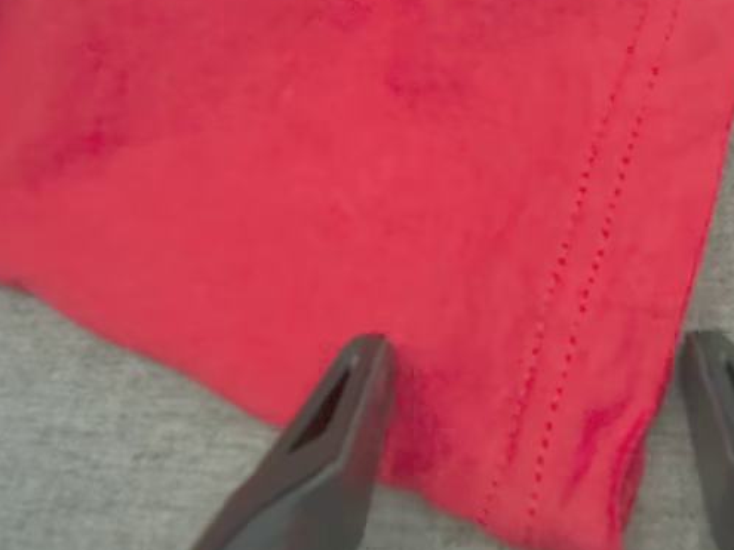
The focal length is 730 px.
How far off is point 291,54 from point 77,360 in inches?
2.47

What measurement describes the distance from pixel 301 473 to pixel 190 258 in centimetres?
5.2

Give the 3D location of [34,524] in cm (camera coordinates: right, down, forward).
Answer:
(-4.7, 3.6, 11.4)

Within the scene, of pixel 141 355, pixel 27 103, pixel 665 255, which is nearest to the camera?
pixel 665 255

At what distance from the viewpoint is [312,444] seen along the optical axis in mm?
88

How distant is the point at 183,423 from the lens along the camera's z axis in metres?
0.113

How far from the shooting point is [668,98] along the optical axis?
0.103 m

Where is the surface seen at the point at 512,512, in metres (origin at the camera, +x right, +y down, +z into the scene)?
(0.018, 0.029, 0.087)

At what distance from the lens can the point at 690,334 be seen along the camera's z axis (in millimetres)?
91

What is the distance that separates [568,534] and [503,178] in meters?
0.053

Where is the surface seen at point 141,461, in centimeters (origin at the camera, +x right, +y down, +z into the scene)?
(-3.2, 2.7, 11.2)

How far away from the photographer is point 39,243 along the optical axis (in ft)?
0.445

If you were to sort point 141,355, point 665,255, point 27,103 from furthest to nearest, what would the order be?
point 27,103, point 141,355, point 665,255

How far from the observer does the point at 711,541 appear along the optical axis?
8.0cm

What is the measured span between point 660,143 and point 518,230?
24 mm

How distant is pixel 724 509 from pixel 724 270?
0.114 feet

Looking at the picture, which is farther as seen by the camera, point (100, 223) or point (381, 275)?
point (100, 223)

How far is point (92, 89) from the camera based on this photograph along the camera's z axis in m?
0.143

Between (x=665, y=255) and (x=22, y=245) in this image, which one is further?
(x=22, y=245)

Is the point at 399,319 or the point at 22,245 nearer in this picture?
the point at 399,319

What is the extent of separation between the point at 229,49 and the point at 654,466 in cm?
10.2

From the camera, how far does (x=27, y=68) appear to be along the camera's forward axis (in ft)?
0.488

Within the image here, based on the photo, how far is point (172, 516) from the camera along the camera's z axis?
107 mm
